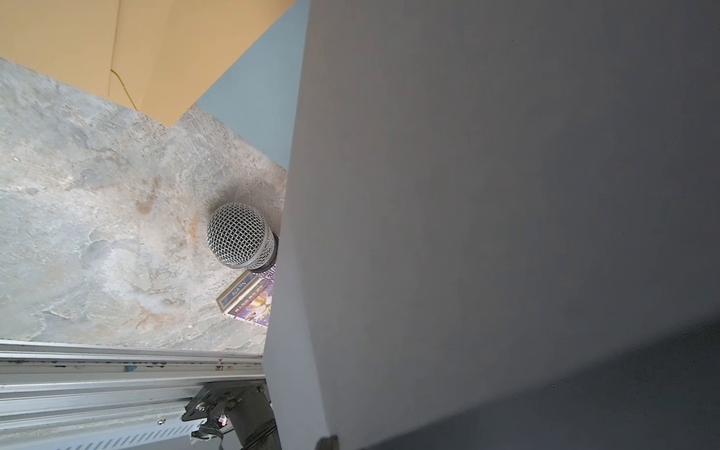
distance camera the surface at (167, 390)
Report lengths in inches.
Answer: 14.6 in
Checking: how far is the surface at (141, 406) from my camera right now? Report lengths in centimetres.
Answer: 35.4 cm
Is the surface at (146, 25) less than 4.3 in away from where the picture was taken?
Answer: no
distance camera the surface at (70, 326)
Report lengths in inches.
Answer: 9.4 in
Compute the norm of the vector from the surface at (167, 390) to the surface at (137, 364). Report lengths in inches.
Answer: 2.3 in
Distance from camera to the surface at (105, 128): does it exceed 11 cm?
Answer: yes
